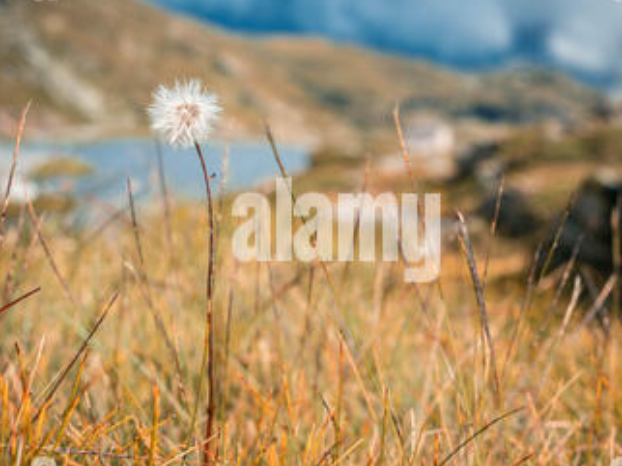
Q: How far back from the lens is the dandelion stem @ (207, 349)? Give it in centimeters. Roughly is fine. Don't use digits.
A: Thirty-two centimetres.
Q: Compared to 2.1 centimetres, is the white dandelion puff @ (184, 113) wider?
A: Yes.
